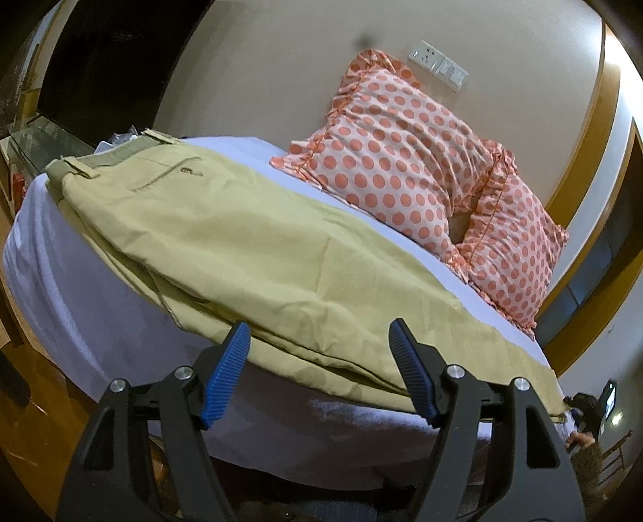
Q1. Tell me how far into the scene pixel (379, 243) sits, measured from the camera.
(a) 578 millimeters
(b) 320 millimeters
A1. (b)

Q2. Guess how far pixel (478, 113) is from the lens.
(a) 336 millimeters
(b) 518 millimeters
A2. (b)

Q3. Find the distance between pixel (486, 238) and the camera.
(a) 565 millimeters
(b) 272 millimeters
A3. (a)

Q4. Looking at this photo, would you say pixel (298, 146) is nearer to the camera than pixel (220, 109)?
(a) No
(b) Yes
A4. (b)

